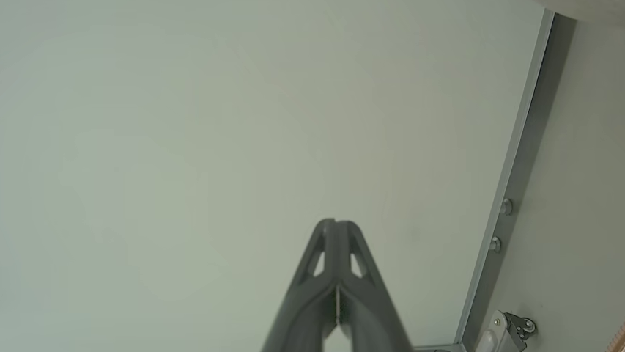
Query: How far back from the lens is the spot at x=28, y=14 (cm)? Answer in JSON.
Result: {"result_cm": 55}
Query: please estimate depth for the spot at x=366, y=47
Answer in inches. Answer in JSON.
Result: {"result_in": 24}
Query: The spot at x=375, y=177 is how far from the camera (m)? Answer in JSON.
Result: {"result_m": 0.70}
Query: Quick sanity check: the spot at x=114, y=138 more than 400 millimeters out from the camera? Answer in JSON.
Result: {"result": true}
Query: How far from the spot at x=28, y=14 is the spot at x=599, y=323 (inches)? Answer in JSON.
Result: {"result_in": 40}
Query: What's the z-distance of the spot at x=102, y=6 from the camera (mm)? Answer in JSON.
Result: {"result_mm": 554}
